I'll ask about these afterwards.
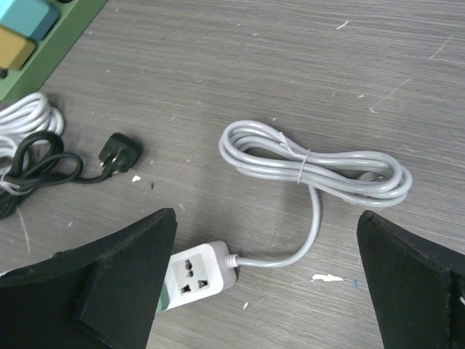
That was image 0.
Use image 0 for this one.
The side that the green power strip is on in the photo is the left.
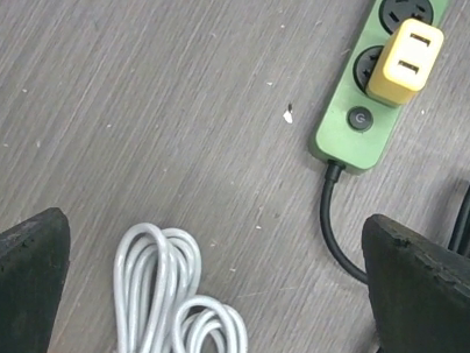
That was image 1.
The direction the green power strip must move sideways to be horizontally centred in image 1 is left.
